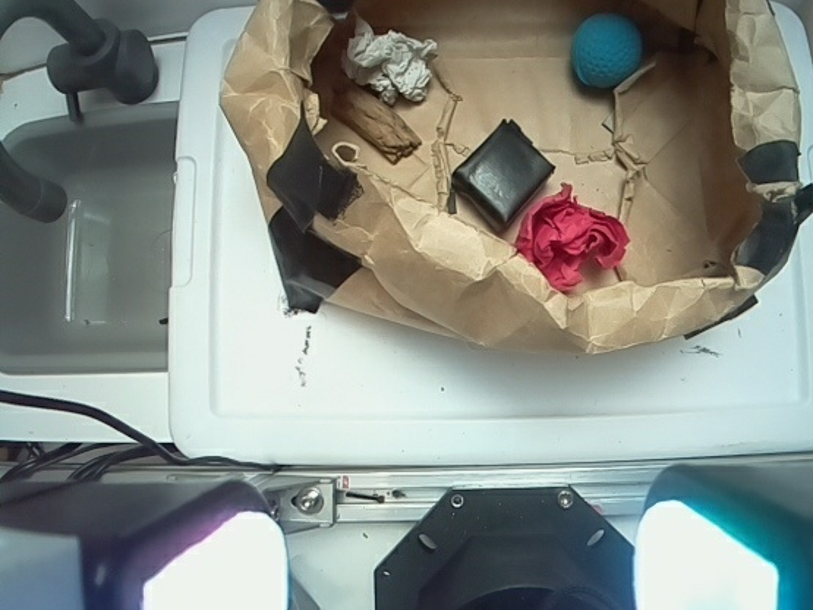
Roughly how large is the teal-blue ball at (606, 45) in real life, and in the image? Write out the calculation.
Real size ~ 4.1 cm
Edge pixels: (606, 13), (606, 87)
Size in pixels = 87 - 13 = 74 px
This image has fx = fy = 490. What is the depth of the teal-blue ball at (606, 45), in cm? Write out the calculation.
Depth = focal length * real size / size in pixels = 490 * 4.1 / 74 = 27.1 cm
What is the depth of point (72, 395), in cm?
31.6
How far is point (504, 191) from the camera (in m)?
0.272
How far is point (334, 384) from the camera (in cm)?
29.7
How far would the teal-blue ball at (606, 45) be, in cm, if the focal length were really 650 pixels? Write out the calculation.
Depth = focal length * real size / size in pixels = 650 * 4.1 / 74 = 36.0 cm
